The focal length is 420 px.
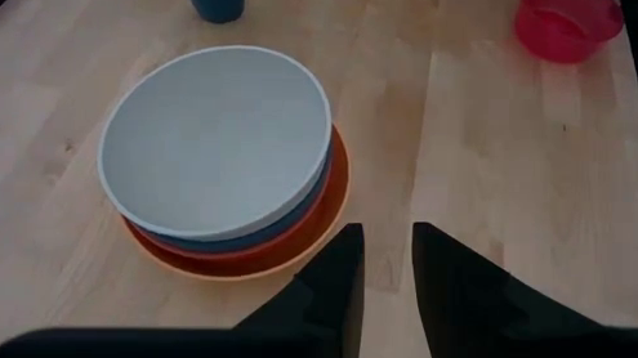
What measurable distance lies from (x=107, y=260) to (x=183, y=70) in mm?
164

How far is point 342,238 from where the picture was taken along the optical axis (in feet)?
0.311

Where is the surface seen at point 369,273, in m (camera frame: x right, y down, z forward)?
(0.042, 0.079, 0.347)

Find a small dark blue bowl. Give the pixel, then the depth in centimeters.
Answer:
(248,241), 25.8 centimeters

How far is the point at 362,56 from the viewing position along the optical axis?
473mm

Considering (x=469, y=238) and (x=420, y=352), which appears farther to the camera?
(x=469, y=238)

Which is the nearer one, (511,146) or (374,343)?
(374,343)

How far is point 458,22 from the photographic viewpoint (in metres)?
0.513

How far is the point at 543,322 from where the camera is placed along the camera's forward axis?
57 millimetres

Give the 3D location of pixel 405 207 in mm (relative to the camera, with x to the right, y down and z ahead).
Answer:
(79, 26, 378)

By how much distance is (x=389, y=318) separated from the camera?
0.329 m

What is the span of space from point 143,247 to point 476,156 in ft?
1.013

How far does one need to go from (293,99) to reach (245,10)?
0.800 ft

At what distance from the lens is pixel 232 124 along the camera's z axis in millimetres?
336

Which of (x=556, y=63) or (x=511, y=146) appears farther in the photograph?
(x=556, y=63)

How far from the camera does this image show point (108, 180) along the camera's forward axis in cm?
25.6

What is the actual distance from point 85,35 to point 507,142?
46.9cm

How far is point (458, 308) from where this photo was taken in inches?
2.82
